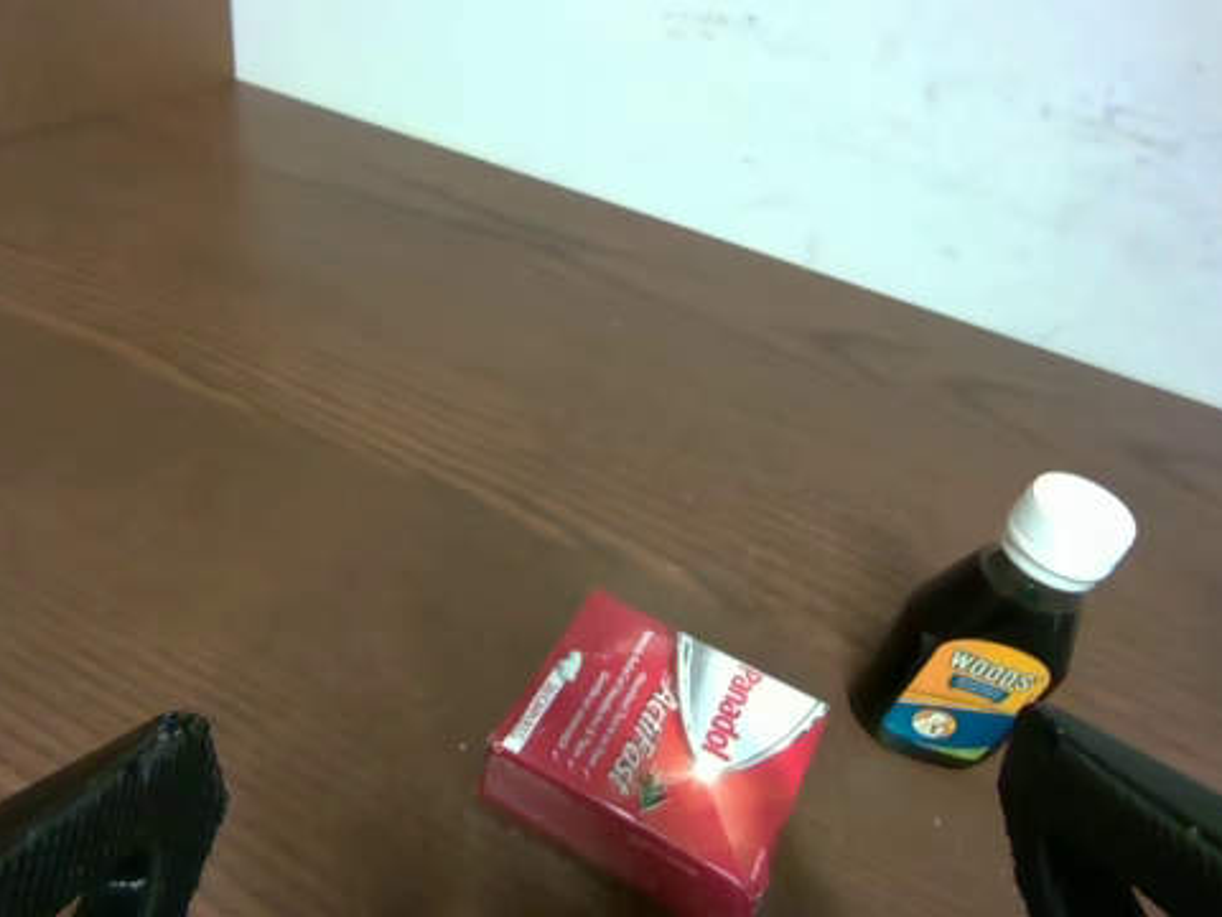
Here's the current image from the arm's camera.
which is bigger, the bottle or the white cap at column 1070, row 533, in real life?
The bottle.

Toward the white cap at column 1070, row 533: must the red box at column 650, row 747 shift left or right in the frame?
Right.

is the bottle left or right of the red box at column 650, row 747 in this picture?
Right.

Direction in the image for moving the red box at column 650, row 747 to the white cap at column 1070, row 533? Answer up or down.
Up.

